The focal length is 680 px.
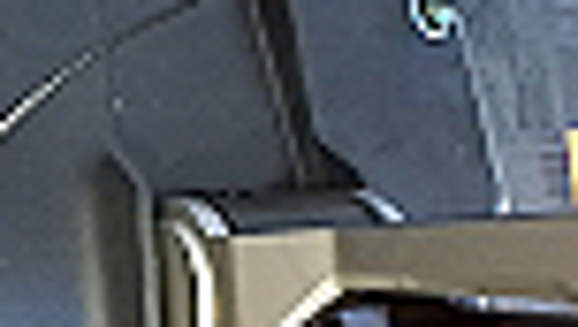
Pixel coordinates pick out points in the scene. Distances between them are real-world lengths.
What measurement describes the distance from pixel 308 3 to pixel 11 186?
1.126 feet

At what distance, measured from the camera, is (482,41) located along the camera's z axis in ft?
4.08

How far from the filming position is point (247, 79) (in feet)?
2.08

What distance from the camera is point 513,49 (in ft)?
4.23

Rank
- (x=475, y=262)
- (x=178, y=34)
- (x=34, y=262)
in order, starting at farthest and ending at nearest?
(x=178, y=34) → (x=34, y=262) → (x=475, y=262)

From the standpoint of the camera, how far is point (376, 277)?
1.113 ft

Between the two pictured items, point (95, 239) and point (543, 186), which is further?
point (543, 186)

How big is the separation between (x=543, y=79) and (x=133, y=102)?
0.97 m

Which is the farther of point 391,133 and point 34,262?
point 391,133

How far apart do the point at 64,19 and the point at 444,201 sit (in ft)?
1.32

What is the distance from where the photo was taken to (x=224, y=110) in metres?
0.60

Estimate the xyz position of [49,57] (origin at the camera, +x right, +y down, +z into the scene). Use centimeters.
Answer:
(-17.7, -8.0, 48.5)

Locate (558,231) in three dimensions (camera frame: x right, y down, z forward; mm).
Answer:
(96, 25, 271)

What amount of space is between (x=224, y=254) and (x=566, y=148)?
42.20 inches

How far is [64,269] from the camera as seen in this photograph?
449 millimetres

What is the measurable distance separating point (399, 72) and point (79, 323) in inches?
16.27

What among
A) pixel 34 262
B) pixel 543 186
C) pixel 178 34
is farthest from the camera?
pixel 543 186

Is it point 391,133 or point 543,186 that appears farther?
point 543,186

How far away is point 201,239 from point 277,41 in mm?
280

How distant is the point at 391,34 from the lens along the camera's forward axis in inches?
28.27

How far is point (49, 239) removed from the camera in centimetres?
44.8

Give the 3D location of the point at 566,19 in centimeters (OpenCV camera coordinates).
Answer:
(50.3, -26.8, 139.0)

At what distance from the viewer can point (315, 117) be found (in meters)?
0.63
